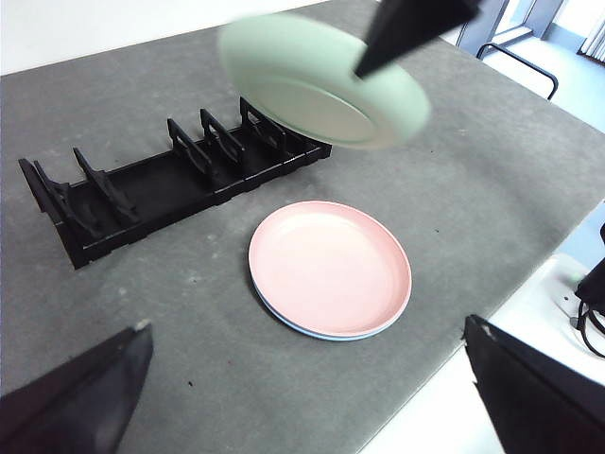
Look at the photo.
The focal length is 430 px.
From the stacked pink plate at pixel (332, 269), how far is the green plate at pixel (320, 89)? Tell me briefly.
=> Straight line: 0.250 metres.
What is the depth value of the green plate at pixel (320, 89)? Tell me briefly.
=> Maybe 0.363 metres.
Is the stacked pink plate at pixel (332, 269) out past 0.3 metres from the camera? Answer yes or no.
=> Yes
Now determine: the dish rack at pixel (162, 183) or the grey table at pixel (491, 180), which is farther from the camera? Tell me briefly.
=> I'd go with the grey table.
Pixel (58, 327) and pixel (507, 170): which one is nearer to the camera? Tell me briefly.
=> I'd say pixel (58, 327).
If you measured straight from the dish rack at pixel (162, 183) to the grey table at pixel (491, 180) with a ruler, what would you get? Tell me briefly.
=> About 0.527 metres apart.
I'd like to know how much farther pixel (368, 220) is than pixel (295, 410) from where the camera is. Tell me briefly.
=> By about 0.151 metres.
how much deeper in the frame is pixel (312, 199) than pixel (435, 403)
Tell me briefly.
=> My estimate is 0.173 metres.
